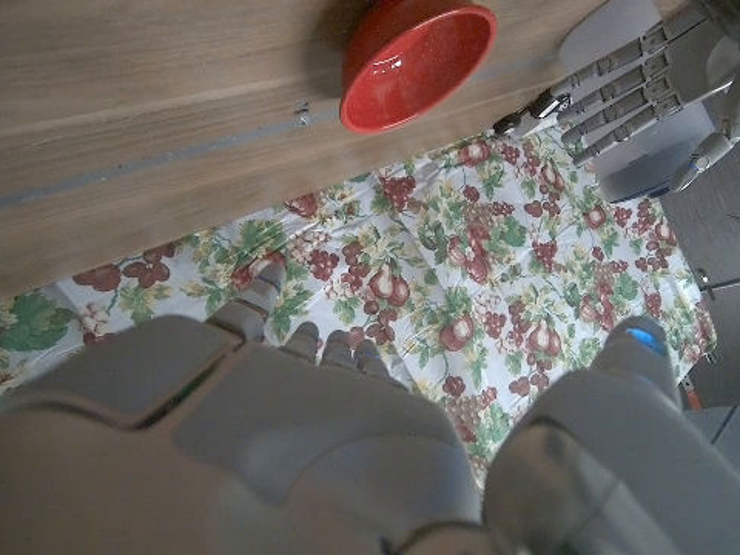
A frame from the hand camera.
| depth at the red bowl located at (415, 63) | 14.7 inches |
| nearer item, the spot at (5, 330) vs the spot at (686, 207) | The spot at (5, 330) |
| true distance the red bowl located at (415, 63) to the spot at (93, 307) | 22.4 inches |
| the spot at (93, 307) z-depth | 22.5 inches |
| the spot at (20, 54)–the spot at (5, 330) distance | 18.5 inches |
| camera depth of the spot at (341, 244) | 28.0 inches |
| greater camera distance (the spot at (642, 84), the spot at (20, 54)) | The spot at (642, 84) |
